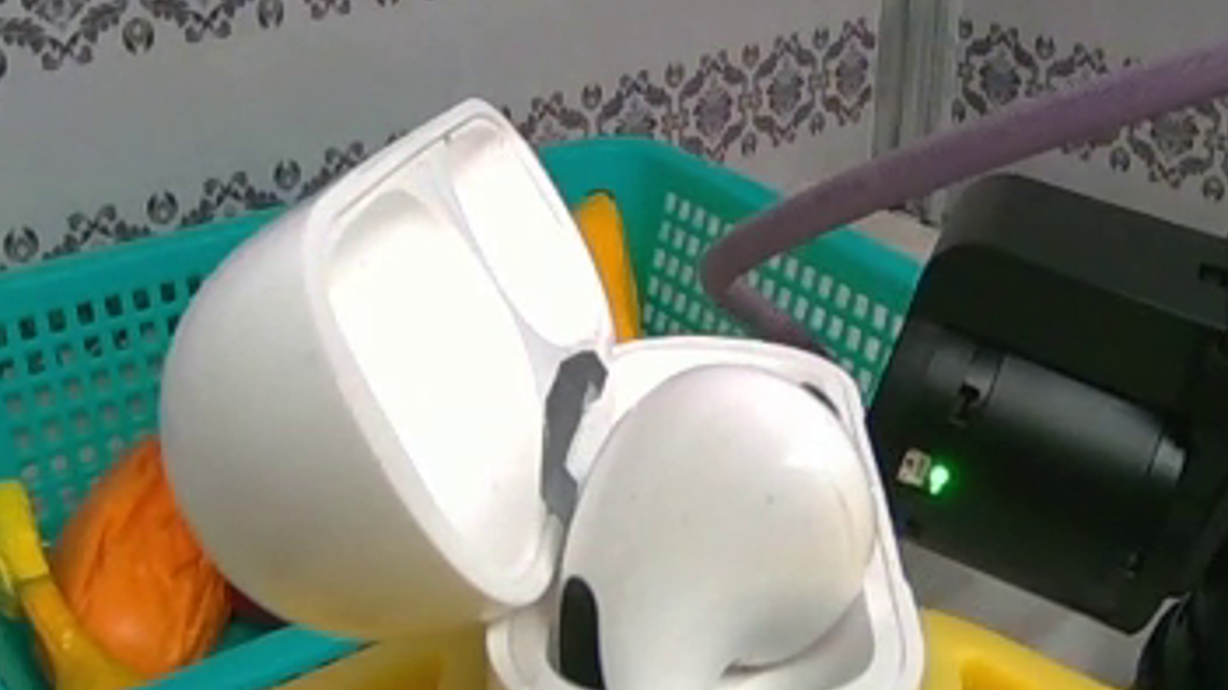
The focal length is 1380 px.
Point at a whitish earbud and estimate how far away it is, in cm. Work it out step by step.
Location: (725, 523)
Endpoints: (578, 498), (859, 585)
Span in the image = √((859 − 578)² + (585 − 498)²) = 294 px
Real span ≈ 1.4 cm
Depth = focal length × real span / span in the image = 1380 × 1.4 / 294 = 6.6 cm
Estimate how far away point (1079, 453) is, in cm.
23.4
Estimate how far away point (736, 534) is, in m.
0.063
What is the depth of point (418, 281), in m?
0.072
